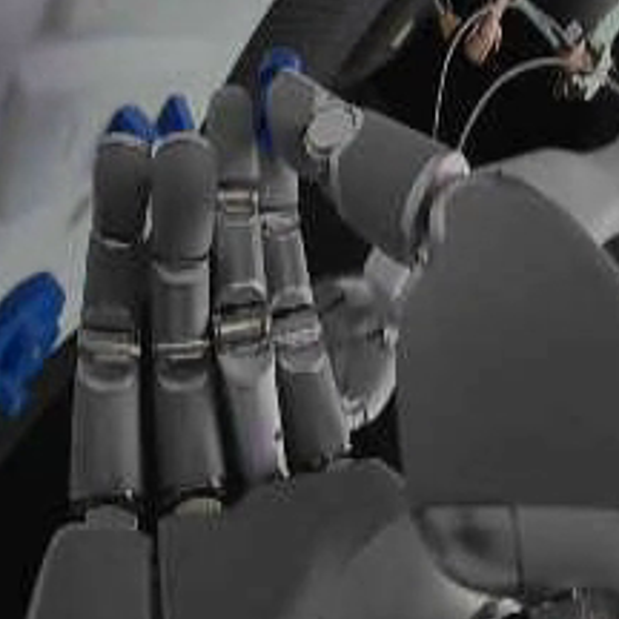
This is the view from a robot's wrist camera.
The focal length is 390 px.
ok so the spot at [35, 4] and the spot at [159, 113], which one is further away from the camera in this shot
the spot at [159, 113]
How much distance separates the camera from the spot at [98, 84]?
12.5 centimetres
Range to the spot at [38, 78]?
9.7 centimetres
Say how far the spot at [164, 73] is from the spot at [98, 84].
4.4 centimetres
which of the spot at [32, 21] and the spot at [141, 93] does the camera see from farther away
the spot at [141, 93]
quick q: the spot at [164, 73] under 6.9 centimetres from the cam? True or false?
false
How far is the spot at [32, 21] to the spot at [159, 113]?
9.9 centimetres
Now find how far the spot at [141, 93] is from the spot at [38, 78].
6.1 centimetres
